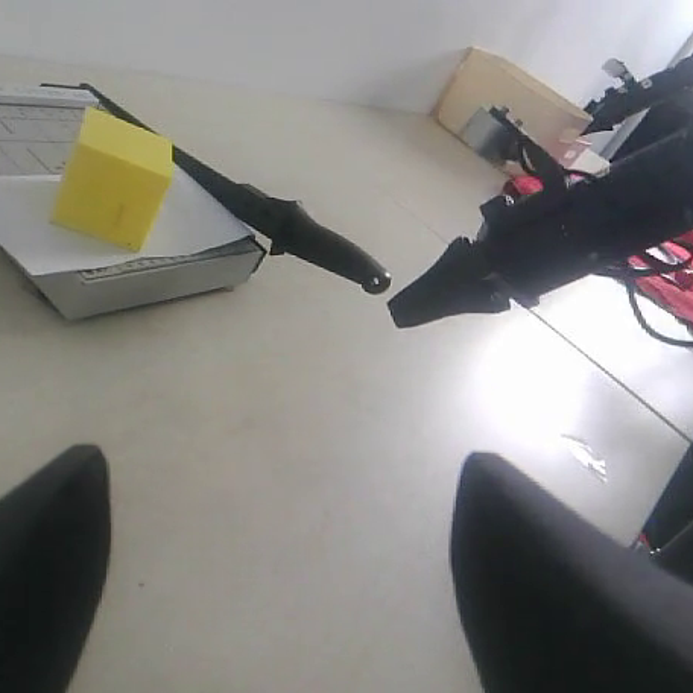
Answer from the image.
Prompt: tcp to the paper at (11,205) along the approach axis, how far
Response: 36.3 centimetres.

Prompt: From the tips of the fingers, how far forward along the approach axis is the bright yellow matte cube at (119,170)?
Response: It's 35.7 centimetres.

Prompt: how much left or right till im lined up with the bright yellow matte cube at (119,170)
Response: It's 9.7 centimetres to the left.

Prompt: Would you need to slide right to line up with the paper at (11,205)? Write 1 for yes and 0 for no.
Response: 0

